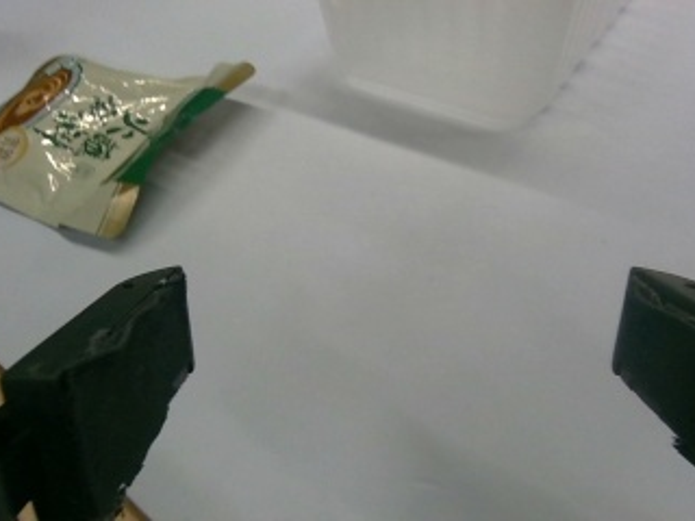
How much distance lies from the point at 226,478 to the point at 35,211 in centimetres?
18.2

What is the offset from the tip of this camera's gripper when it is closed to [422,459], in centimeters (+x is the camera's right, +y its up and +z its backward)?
(1.1, -5.6, -3.6)

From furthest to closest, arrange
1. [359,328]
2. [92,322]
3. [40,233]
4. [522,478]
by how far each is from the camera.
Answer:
[40,233]
[359,328]
[522,478]
[92,322]

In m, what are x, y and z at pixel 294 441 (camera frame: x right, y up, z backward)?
(-0.018, -0.060, -0.158)

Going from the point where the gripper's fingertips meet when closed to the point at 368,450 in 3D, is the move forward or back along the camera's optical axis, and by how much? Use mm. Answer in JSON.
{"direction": "forward", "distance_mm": 41}

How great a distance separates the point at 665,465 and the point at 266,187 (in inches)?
7.67

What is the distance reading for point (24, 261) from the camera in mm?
227

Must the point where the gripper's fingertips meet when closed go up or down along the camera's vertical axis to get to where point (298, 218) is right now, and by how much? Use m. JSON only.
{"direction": "up", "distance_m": 0.026}

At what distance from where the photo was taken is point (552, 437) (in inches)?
5.77

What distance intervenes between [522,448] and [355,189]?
0.134m

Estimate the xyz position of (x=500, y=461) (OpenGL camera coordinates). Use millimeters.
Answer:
(48, -62, -145)

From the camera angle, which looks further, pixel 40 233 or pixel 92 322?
pixel 40 233

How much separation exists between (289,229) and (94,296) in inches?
3.53

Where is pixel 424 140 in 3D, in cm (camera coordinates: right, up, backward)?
(4.0, 6.2, -24.3)

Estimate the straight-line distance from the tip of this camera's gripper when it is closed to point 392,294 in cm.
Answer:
7.6

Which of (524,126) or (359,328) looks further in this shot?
(524,126)

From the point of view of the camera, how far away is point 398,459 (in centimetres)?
15.0

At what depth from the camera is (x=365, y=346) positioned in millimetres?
175

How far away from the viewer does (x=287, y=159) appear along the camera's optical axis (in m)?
0.249

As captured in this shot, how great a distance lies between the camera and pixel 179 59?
335mm

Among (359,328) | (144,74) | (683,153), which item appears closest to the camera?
(359,328)

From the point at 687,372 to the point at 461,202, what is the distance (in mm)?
146

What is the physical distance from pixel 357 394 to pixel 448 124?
0.153 m

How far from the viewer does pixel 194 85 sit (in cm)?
29.5

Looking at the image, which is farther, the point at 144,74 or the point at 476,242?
the point at 144,74

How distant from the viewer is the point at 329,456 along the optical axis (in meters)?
0.153

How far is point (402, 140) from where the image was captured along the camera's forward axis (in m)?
0.246
